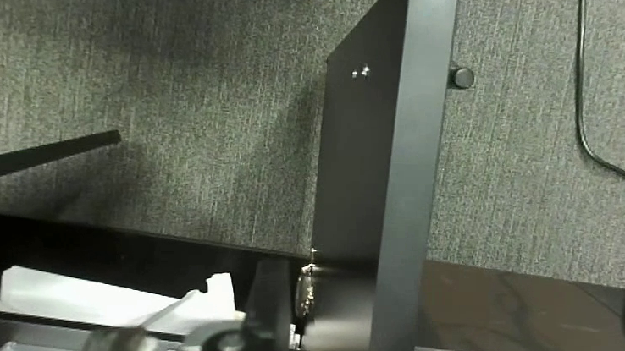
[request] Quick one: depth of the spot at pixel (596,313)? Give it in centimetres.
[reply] 84.0 centimetres
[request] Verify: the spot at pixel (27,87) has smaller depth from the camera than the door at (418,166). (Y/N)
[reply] N
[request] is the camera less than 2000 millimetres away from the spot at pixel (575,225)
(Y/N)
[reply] Y
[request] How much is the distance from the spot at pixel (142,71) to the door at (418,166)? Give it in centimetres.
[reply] 88.2 centimetres
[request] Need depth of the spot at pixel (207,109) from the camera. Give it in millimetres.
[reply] 1061 millimetres
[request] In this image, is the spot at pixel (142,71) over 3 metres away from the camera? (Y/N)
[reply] N
